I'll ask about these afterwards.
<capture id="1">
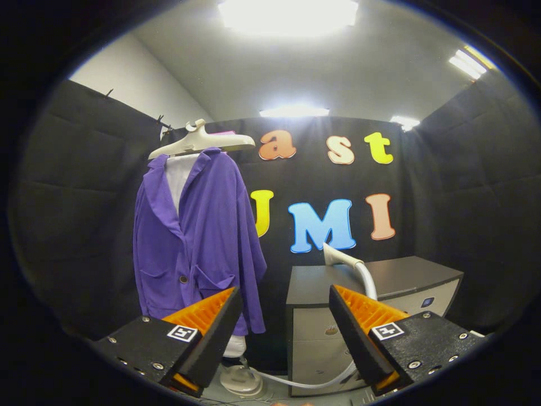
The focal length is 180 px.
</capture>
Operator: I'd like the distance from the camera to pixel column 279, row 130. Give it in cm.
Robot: ~113.7 cm.
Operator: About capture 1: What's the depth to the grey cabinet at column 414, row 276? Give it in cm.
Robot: ~35.4 cm.
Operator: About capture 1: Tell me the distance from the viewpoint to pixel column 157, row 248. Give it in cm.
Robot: ~42.7 cm.
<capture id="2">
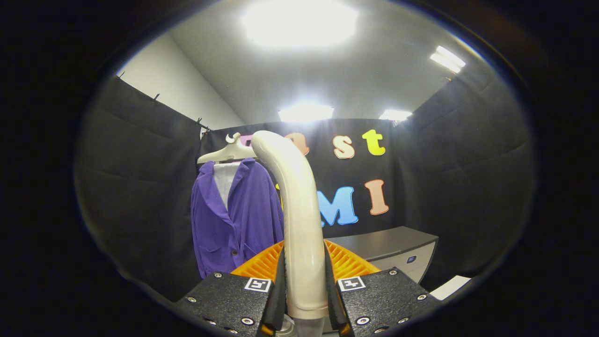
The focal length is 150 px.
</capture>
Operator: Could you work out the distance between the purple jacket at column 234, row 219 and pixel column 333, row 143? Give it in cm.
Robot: ~99.0 cm.
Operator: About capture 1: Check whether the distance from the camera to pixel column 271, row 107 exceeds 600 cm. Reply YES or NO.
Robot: NO.
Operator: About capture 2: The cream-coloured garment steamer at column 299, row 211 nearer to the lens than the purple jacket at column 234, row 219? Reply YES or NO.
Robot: YES.
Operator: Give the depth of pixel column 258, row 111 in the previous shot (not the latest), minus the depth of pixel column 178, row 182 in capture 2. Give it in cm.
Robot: 216.0 cm.
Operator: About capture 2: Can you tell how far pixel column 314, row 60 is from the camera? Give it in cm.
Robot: ~164.6 cm.
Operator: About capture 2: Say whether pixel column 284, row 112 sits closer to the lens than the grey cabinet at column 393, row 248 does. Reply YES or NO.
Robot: NO.
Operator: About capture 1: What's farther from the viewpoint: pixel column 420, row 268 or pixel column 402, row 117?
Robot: Pixel column 402, row 117.
